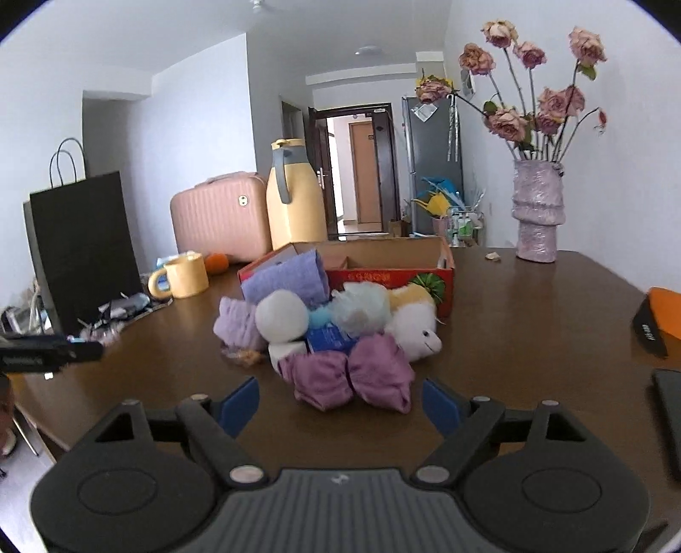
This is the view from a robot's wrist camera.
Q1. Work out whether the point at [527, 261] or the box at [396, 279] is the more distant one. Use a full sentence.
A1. Given the point at [527, 261] and the box at [396, 279], the farther one from the lens is the point at [527, 261].

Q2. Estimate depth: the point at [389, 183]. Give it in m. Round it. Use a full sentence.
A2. The distance from the camera to the point at [389, 183] is 4.67 m.

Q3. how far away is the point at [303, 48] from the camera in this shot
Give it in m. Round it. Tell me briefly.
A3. The depth at the point at [303, 48] is 2.87 m.

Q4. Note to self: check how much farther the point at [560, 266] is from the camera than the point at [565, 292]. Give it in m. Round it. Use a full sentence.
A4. The point at [560, 266] sits deeper in the scene than the point at [565, 292], by 0.13 m.

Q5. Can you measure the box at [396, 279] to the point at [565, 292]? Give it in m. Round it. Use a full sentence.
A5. The box at [396, 279] and the point at [565, 292] are 0.33 m apart.

